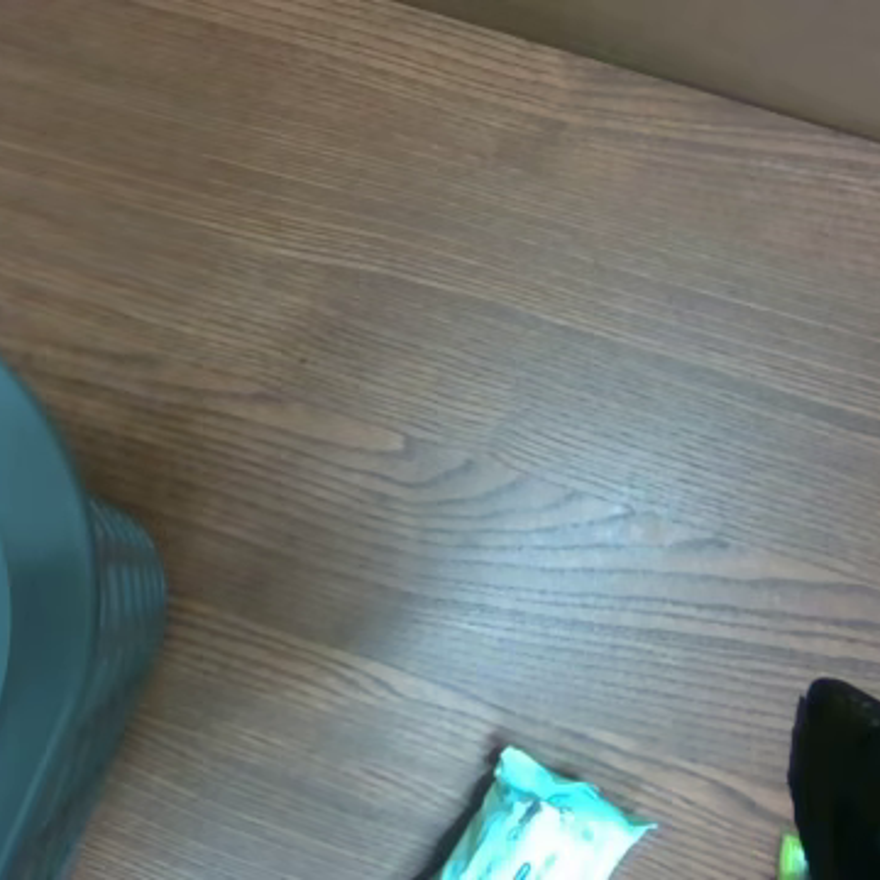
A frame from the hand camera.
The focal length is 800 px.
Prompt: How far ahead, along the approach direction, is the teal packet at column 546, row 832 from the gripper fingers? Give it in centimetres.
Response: I'd say 19.2 centimetres.

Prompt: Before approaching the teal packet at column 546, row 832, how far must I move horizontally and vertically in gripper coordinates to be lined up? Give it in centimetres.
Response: It's 9.0 centimetres right and 27.0 centimetres down in the gripper's frame.

